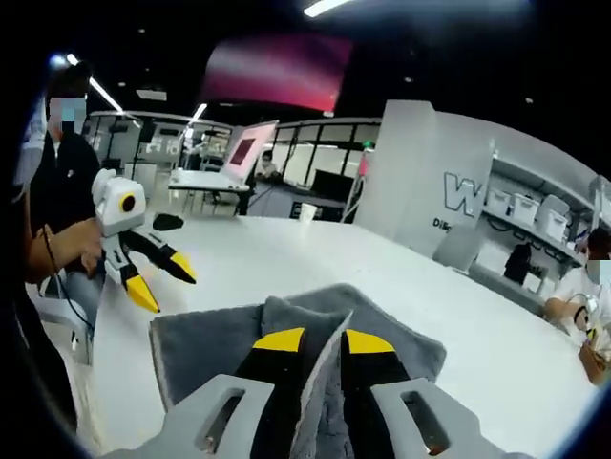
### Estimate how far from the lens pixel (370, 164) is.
around 315.9 cm

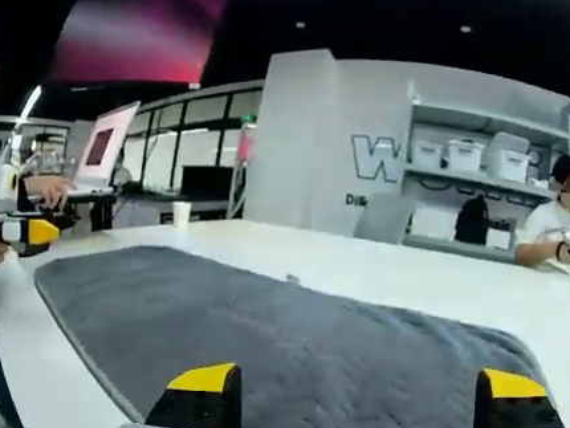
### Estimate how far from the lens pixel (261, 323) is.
around 29.4 cm

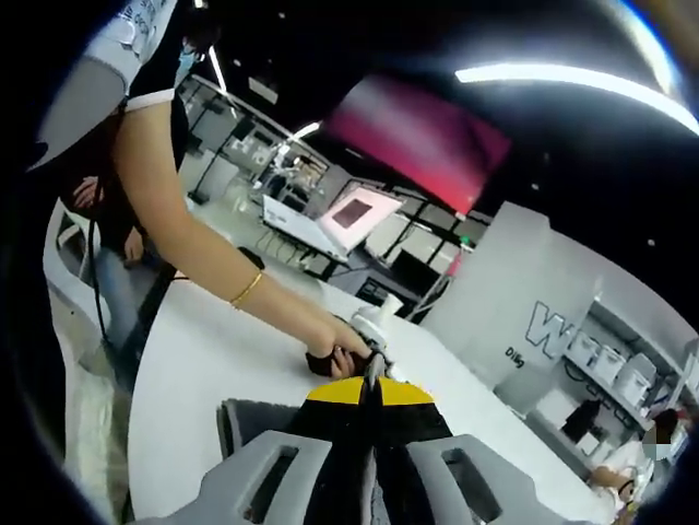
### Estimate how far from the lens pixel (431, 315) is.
around 324.8 cm

